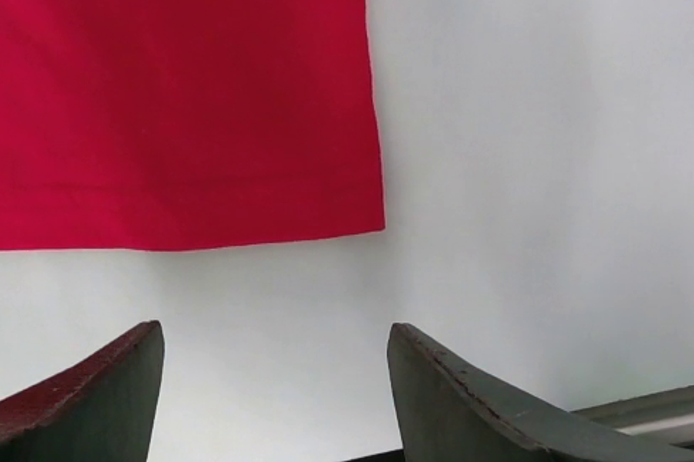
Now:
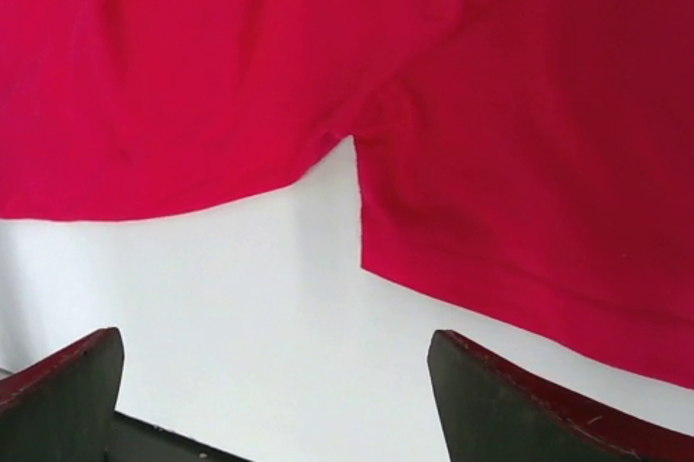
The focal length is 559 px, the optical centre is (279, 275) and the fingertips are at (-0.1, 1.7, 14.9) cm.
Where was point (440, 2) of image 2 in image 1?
out of view
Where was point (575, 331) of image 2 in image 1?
[138, 228]
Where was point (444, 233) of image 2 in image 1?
out of view
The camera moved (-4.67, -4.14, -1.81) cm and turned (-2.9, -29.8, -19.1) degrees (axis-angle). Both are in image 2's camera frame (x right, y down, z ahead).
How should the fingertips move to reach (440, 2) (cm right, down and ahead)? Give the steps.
In image 1: out of view, so can't triangulate
Estimated depth: about 18.7 cm
Right of the camera: about 5.4 cm
Down from the camera: about -9.3 cm
Offset = (right, down, depth) - fingertips = (5.4, -9.3, 18.7) - (-0.1, 1.7, 14.9) = (5.5, -11.0, 3.8) cm
Is that point where the fingertips would close? no
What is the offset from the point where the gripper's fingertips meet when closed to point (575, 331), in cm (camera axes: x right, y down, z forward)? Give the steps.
In image 1: (138, 228)
Lens distortion: small
Without the rotation = (138, 228) rotated by (2.9, 29.8, 19.1) degrees = (459, 204)
Disparity in y = 204 - 331 = -127 px
Pixels from centre = 204 - 275 = -71 px
Depth = (focal length * move down - pixels from centre * move ahead) / disparity = (559 * (-4.14) - (-71) * (-1.81)) / (-127) = (-2314.26 - 128.51) / (-127) = -2442.77 / (-127) = 19.2 cm
Right of the camera = (x - centre x) * depth / focal length = (575 - 279) * 19.2 / 559 = 10.2 cm
Down from the camera = (y - centre y) * depth / focal length = (331 - 275) * 19.2 / 559 = 1.9 cm
Offset = (right, down, depth) - fingertips = (10.2, 1.9, 19.2) - (-0.1, 1.7, 14.9) = (10.3, 0.2, 4.3) cm
Is that point where the fingertips would close? no
